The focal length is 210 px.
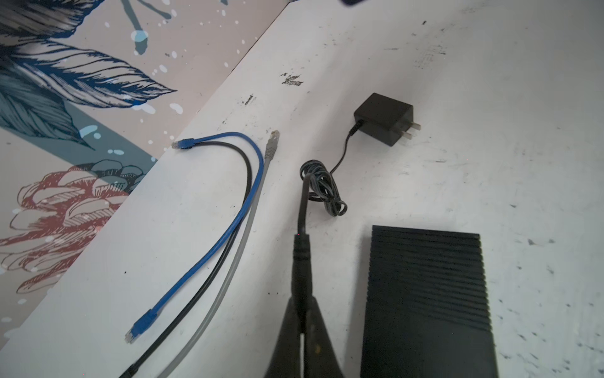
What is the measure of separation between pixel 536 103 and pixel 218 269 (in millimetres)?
339

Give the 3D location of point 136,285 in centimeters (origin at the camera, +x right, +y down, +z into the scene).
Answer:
(-22.0, 12.7, 28.4)

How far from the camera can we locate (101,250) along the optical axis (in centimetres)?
36.5

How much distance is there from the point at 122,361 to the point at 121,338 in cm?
2.7

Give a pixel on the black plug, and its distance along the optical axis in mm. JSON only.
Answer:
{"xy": [300, 258], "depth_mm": 82}

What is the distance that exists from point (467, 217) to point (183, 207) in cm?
34.9

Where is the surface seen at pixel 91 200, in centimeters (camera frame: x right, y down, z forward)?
(-41.3, 3.1, 41.7)

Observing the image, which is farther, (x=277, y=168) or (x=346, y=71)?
(x=346, y=71)

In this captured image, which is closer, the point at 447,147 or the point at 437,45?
the point at 447,147

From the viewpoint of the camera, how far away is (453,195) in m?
0.175

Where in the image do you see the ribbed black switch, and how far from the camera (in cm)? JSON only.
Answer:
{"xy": [425, 294], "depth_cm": 13.0}

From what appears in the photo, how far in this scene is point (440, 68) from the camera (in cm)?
24.7

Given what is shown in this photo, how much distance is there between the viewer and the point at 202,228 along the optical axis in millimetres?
285

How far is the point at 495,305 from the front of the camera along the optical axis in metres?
0.134

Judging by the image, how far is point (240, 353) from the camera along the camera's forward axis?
0.184 m

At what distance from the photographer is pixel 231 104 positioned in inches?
16.87

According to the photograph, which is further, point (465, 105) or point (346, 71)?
point (346, 71)

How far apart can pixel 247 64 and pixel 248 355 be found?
509mm

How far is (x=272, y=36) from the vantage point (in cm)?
51.2
